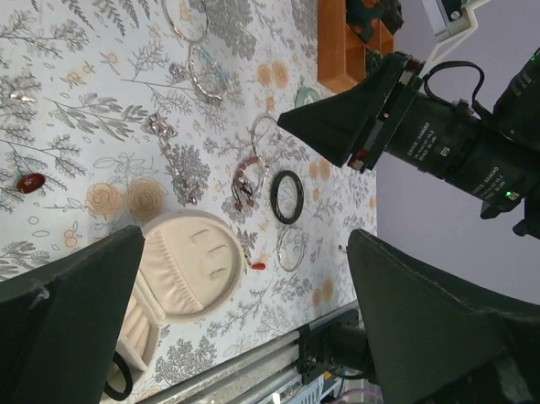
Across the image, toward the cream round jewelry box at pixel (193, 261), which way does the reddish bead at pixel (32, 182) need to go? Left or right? right
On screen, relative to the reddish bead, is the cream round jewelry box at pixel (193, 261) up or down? down
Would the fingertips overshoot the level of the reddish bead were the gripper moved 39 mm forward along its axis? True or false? false
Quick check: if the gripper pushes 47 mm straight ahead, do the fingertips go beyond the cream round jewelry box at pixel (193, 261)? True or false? false
